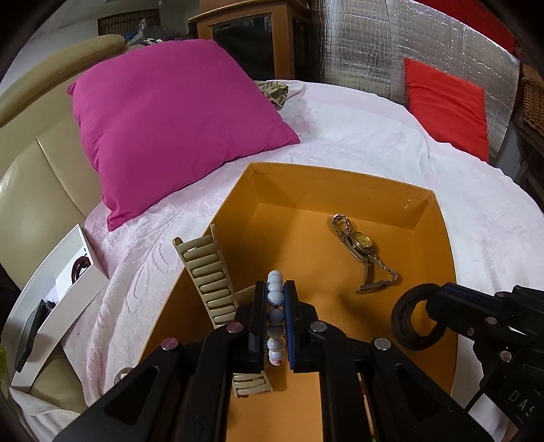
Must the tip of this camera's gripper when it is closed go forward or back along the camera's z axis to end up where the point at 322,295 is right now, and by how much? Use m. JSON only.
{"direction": "forward", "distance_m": 0.042}

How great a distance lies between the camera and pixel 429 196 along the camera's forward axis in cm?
16.4

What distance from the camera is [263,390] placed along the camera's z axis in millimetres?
119

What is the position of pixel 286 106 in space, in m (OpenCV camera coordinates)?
(0.036, -0.322, 0.459)

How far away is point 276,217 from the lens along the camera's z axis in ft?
0.779

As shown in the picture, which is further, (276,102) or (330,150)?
(276,102)

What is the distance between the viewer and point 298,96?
1.480 ft

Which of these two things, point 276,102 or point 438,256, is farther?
point 276,102

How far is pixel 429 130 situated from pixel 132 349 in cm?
91.1

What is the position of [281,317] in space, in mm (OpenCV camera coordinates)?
(5, 44, 104)

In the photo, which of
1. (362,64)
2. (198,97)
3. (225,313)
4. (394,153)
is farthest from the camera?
(362,64)

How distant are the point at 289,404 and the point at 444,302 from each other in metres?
0.128

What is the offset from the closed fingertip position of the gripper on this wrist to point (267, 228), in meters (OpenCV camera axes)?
(-0.005, -0.039, 0.096)

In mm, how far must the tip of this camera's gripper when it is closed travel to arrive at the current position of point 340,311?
73

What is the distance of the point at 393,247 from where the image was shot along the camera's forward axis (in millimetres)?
195

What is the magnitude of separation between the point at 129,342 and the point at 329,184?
10.56 inches

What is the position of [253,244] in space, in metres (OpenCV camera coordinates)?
(-0.019, 0.011, 0.215)

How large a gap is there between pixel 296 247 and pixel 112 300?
0.716 feet

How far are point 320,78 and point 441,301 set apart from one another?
3.325 feet

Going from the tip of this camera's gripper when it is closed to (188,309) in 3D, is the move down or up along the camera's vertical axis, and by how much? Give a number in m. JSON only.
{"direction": "down", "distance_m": 0.024}

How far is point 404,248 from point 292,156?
240mm

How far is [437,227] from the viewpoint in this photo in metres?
0.146

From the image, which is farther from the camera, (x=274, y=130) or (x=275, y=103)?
(x=275, y=103)

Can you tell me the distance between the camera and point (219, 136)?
0.302 meters

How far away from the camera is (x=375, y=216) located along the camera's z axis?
213 millimetres

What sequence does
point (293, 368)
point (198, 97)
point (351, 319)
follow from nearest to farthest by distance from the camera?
1. point (293, 368)
2. point (351, 319)
3. point (198, 97)

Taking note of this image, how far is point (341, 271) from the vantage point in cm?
18.5
